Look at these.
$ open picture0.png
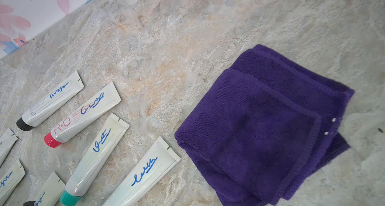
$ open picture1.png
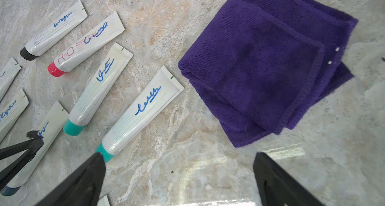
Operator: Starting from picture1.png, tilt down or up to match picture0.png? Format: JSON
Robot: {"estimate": "up"}
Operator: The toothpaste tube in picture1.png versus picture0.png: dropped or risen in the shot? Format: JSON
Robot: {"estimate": "risen"}
